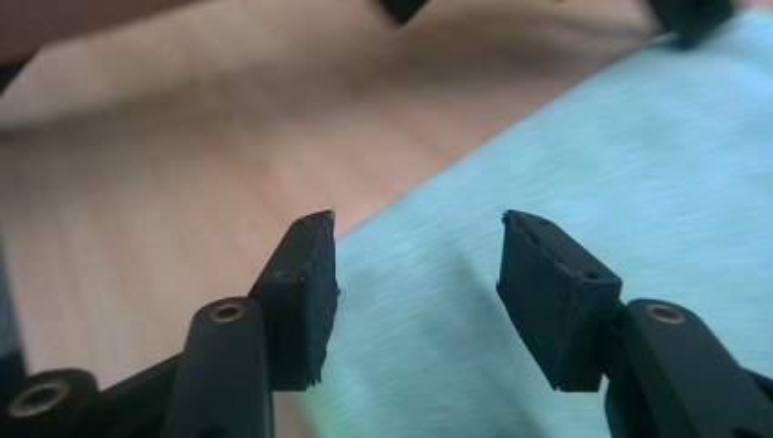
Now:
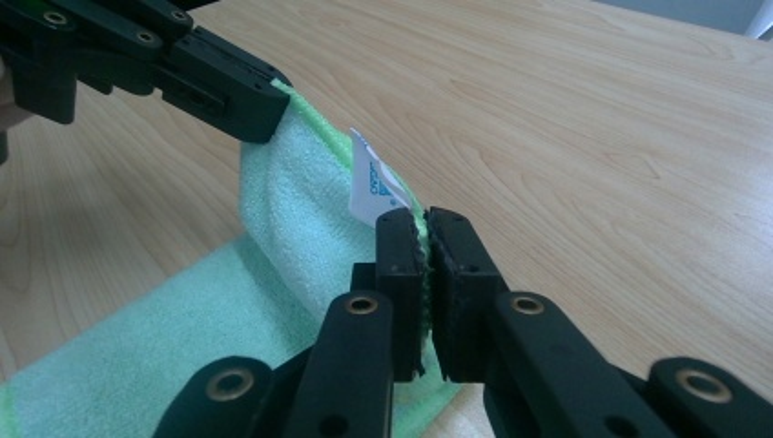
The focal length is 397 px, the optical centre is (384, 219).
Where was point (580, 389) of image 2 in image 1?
on the gripper
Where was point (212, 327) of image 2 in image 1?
hidden
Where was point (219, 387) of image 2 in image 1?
on the gripper
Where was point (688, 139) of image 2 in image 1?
out of view
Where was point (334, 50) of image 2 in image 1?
out of view
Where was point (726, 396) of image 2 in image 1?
on the gripper
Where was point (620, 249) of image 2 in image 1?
out of view
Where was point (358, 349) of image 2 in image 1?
on the gripper
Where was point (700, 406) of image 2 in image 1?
on the gripper
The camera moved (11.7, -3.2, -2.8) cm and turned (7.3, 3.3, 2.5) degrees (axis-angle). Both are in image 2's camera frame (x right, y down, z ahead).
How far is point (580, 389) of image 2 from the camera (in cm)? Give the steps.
In image 1: it moves with the camera, so can't triangulate
Depth by eye ≈ 5.0 cm
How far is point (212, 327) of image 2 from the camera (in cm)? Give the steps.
In image 1: hidden, so can't triangulate
Depth by eye ≈ 17.4 cm
